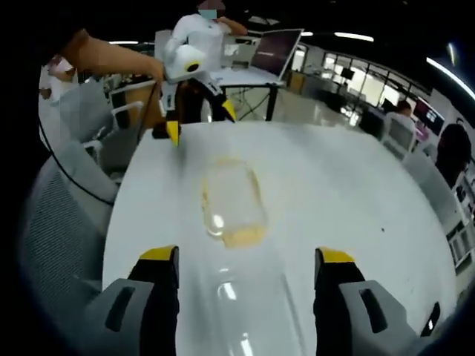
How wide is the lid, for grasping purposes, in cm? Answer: 10.9
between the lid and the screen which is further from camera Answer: screen
